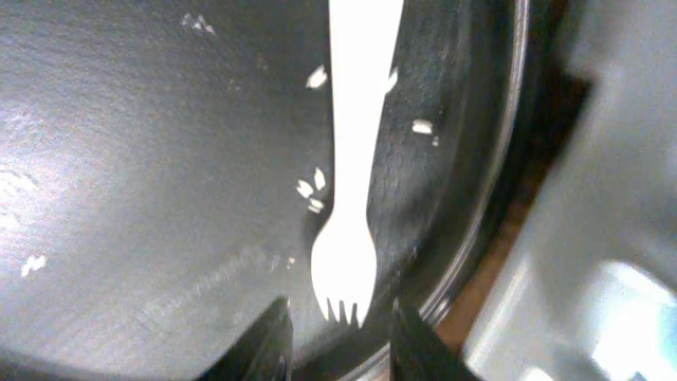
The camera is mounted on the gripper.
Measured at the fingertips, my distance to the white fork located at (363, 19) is 8.5 cm.
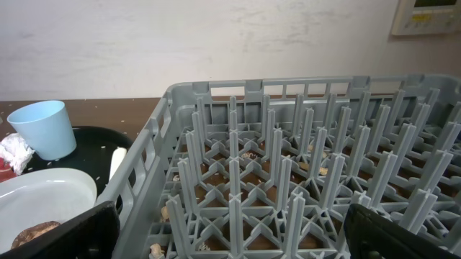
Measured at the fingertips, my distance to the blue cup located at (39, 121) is 38.9 cm.
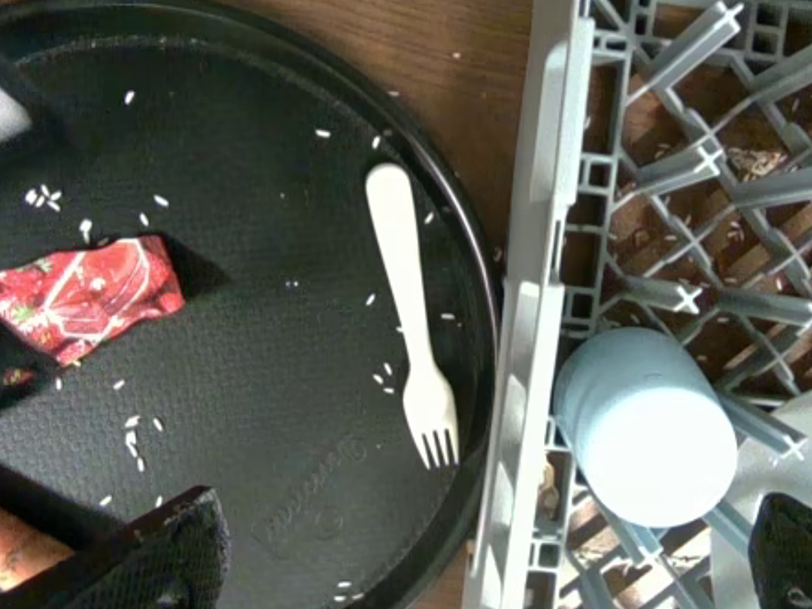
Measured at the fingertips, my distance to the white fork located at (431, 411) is 22.1 cm.
